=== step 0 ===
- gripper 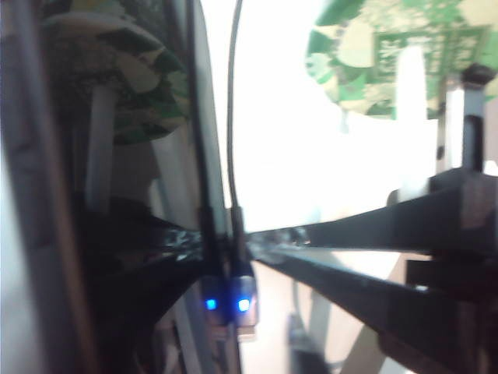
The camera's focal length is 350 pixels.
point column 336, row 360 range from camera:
203 mm
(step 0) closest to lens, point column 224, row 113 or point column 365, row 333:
Point column 224, row 113
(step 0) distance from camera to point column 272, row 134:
159 mm
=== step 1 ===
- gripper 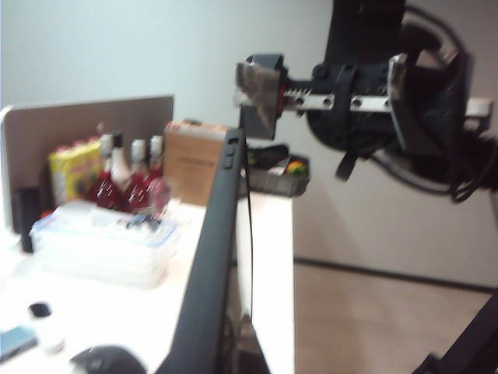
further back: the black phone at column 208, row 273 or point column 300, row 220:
Point column 300, row 220
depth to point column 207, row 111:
2073 mm
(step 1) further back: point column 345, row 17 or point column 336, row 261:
Point column 336, row 261
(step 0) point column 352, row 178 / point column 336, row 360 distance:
105 mm
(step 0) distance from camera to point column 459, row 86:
152 mm
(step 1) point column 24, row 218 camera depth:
833 mm
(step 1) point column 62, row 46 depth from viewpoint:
2060 mm
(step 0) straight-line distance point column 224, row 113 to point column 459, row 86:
101 mm
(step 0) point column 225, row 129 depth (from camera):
143 mm
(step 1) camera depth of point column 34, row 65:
2132 mm
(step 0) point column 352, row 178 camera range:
210 mm
